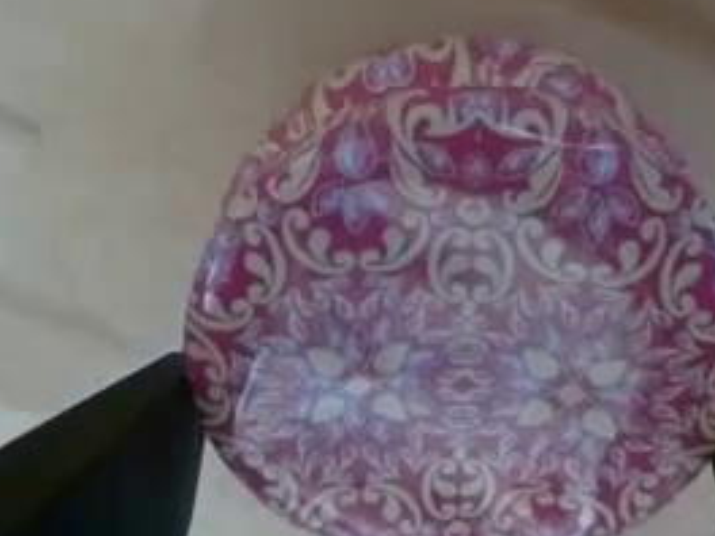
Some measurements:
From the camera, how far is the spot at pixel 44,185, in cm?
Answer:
13.0 cm.
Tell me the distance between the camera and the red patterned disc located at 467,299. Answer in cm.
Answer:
8.8 cm.
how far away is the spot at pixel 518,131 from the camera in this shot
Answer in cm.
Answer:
8.2 cm.
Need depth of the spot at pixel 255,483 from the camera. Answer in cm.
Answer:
9.5 cm.
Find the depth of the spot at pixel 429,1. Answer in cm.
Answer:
11.2 cm.
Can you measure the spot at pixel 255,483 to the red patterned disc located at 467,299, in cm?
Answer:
3.0 cm.
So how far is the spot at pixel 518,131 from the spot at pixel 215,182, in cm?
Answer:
5.7 cm.
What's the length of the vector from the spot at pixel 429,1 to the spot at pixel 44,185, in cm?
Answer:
6.2 cm.
